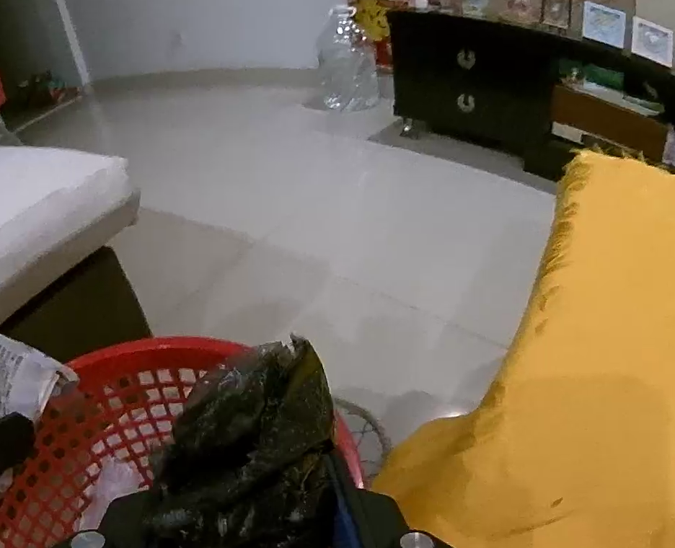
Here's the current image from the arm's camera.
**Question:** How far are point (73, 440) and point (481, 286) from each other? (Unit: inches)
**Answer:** 30.9in.

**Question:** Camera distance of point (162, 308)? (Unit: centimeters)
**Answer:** 85.6cm.

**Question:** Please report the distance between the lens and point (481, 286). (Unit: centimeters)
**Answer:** 85.9cm.

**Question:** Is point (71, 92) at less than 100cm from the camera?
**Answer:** Nope.

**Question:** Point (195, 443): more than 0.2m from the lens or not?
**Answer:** Nope.

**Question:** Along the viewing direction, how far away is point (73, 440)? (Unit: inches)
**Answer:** 8.5in.

